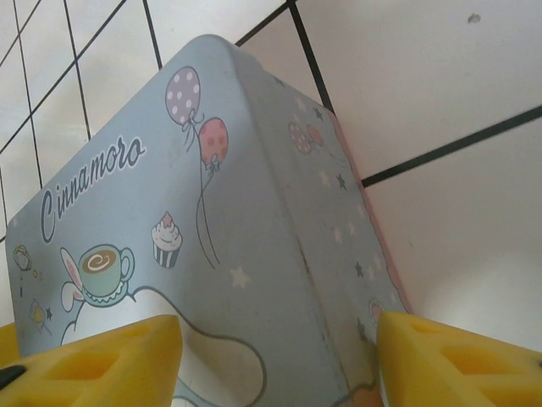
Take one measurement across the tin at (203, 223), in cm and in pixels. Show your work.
Physical size ≈ 15.2 cm
Endpoints: (55, 175), (403, 288)
Size in the image = √((403 − 55)² + (288 − 175)²) = 366 px
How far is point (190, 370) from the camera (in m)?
0.094
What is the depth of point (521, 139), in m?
0.113
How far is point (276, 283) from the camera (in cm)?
7.9
